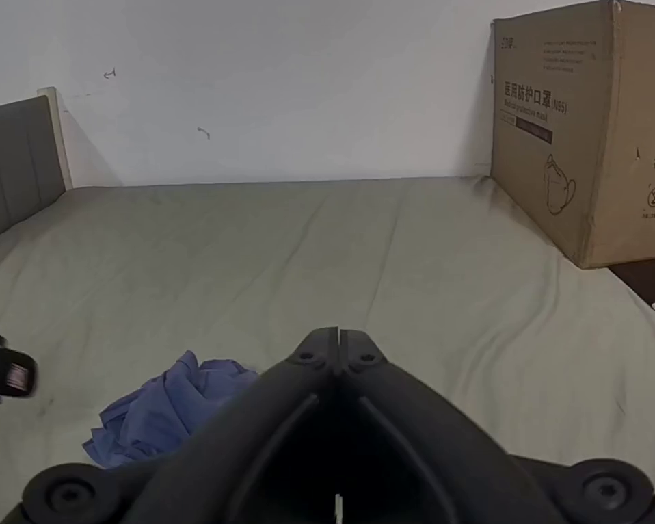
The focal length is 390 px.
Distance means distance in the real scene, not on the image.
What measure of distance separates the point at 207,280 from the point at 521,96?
862 mm

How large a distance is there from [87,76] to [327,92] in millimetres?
848

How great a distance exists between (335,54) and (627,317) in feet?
3.229

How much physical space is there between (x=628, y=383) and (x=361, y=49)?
103.4cm

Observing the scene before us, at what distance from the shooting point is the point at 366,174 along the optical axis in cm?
119.4

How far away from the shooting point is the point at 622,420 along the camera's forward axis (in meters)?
0.353

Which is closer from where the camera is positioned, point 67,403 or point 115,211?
point 67,403

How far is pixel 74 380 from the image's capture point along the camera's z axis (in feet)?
1.495

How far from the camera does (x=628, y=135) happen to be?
51.2 cm

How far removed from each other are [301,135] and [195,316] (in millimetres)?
735

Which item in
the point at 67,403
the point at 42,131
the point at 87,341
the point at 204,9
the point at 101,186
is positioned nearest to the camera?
the point at 67,403

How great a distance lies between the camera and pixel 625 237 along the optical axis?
0.607m

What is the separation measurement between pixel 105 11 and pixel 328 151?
2.946 feet

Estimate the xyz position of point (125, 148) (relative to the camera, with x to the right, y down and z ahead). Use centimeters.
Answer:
(-70.7, -36.4, 119.4)

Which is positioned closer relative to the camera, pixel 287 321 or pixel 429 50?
pixel 287 321

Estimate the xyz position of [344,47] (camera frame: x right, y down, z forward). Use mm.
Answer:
(50, -614, 1002)

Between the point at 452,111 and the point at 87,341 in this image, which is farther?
the point at 452,111

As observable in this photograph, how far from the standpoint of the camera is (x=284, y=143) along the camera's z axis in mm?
1160

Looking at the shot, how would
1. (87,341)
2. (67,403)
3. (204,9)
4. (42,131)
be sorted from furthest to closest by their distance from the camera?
1. (42,131)
2. (204,9)
3. (87,341)
4. (67,403)

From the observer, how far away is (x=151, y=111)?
1129mm

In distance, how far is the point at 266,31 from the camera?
989 millimetres

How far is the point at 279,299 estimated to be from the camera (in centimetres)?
63.6

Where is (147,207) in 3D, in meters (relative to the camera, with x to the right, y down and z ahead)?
(-0.518, -0.137, 1.038)
